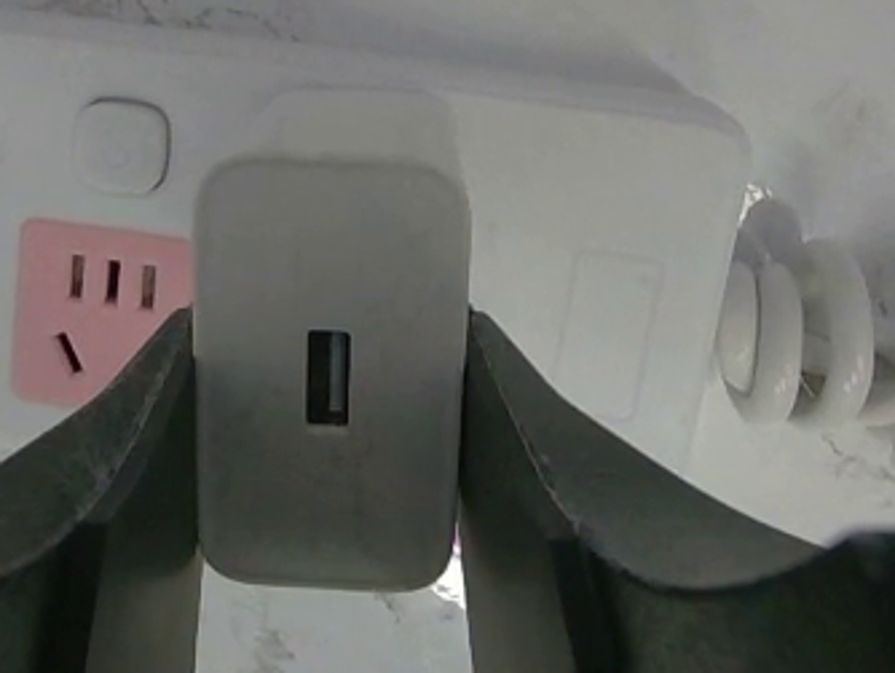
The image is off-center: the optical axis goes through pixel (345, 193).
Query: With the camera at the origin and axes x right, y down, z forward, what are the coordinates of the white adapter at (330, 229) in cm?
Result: (-0.2, 0.4, 11.9)
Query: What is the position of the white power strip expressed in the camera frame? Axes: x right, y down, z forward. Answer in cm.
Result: (4.2, -0.1, 17.3)
